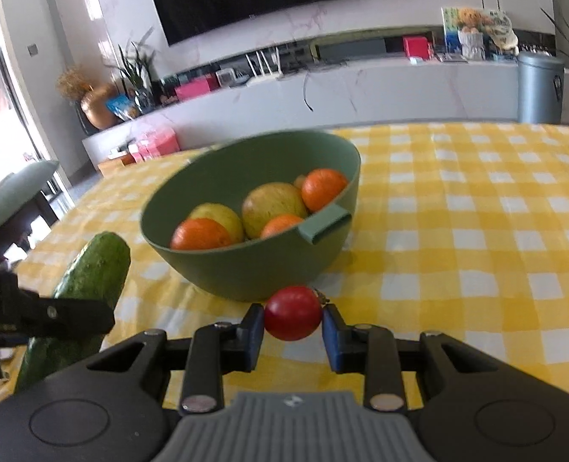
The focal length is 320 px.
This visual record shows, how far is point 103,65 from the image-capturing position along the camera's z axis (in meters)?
1.971

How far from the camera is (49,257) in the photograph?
432 mm

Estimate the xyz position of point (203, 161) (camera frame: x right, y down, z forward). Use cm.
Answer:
(-8.9, -7.6, 33.7)

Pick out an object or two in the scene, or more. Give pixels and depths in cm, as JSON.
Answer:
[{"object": "small red tomato", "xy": [293, 312], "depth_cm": 13.6}]

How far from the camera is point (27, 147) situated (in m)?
2.079

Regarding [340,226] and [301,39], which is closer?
[340,226]

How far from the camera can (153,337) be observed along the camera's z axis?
8.5cm

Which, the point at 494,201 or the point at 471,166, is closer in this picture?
the point at 494,201

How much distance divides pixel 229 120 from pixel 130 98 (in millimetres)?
908

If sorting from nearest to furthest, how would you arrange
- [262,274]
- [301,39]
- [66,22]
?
1. [262,274]
2. [301,39]
3. [66,22]

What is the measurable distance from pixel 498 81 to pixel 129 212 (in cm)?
168.0

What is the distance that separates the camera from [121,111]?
1971 mm

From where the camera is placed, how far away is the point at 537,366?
0.472 ft

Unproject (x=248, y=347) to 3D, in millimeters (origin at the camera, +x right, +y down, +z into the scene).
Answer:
(-11, 36, 94)

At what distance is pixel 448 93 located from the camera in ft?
4.445

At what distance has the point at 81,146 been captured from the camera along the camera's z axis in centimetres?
233.1

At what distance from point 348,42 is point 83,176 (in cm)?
235.2

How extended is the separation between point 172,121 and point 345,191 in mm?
1975
